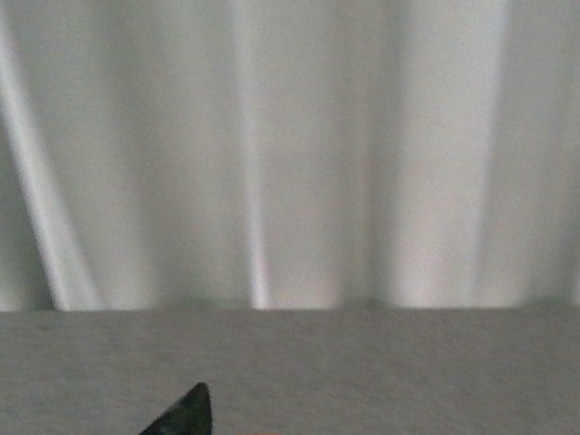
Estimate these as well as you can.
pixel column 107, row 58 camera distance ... 0.501 m
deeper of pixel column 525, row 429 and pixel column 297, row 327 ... Pixel column 297, row 327
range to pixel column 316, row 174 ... 0.525 m
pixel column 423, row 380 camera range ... 0.511 m
